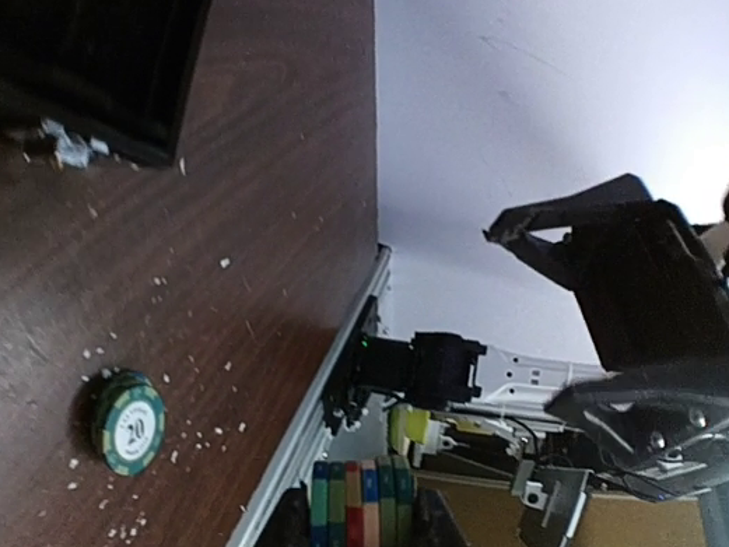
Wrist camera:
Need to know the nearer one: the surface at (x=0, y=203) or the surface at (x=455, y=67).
The surface at (x=0, y=203).

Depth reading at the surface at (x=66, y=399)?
Around 15.0 cm.

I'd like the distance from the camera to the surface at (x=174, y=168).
Around 20.3 cm.

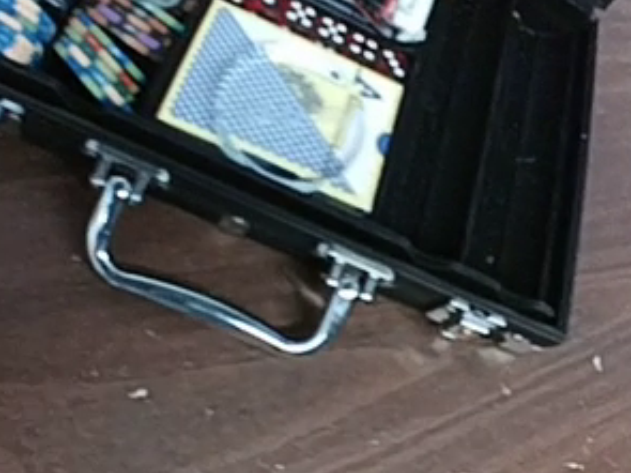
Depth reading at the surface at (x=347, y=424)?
Around 28.3 cm.

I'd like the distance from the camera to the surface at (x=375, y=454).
Around 28.3 cm.

